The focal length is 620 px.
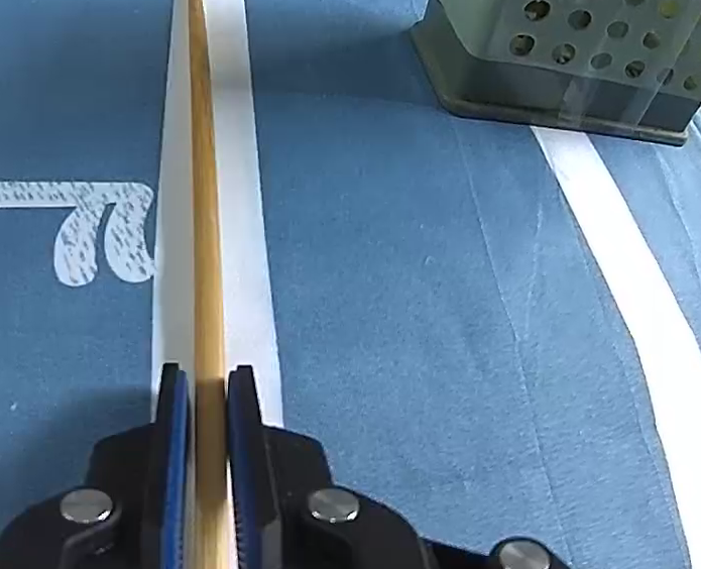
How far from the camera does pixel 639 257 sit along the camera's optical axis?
0.634 feet

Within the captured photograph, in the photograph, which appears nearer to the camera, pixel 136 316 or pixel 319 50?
pixel 136 316

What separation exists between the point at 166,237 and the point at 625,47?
0.568 ft

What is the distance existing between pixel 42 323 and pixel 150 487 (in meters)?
0.069

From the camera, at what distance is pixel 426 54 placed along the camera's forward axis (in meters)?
0.224

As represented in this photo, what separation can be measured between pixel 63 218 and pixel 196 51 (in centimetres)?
8.4

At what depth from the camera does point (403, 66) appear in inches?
8.78

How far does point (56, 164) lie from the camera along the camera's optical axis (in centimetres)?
15.6

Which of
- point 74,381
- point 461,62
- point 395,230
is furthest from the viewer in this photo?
point 461,62

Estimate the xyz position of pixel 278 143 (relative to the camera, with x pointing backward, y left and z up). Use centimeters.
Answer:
(-18.1, 2.1, 4.2)

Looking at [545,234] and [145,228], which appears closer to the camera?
[145,228]

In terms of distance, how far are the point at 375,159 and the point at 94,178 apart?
84 millimetres

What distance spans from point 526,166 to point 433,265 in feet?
0.207

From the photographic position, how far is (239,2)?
225mm

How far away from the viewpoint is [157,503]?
7.5 cm

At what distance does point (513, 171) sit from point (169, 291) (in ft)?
0.397

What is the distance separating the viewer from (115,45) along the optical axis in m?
0.192

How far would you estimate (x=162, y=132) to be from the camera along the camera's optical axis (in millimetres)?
173

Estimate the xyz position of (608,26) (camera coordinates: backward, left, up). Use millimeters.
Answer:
(-191, -95, 85)

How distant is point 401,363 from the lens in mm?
147

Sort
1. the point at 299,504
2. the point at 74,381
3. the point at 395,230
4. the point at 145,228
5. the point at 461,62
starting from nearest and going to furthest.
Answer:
the point at 299,504, the point at 74,381, the point at 145,228, the point at 395,230, the point at 461,62

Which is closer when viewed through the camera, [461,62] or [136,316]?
[136,316]

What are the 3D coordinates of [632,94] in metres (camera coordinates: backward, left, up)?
(-0.219, -0.115, 0.070)
